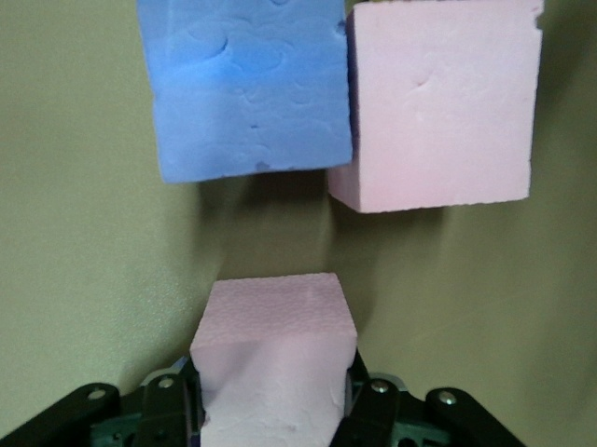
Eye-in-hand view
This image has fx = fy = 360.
1. Give me the range from the camera to the pink block @ (274, 362).
Roughly 12.4 centimetres.
2. How far away from the viewer does the spot at (322, 182) sit?
It's about 17.4 centimetres away.
3. Tell me if the spot at (104, 46) is beyond 30 centimetres from the camera.
No.
4. Work out how far the spot at (477, 366) is from the camera's viewpoint.
Depth: 20.4 centimetres.
5. As seen in the photo, which lies farther from the camera: the spot at (497, 250) or the spot at (64, 60)?
Looks like the spot at (497, 250).
6. In three-dimensional space, how far apart are the spot at (104, 46) and the pink block @ (274, 362)?
Just about 14.8 centimetres.
7. The spot at (259, 385) nearer to the lens than the spot at (494, 275)?
Yes.
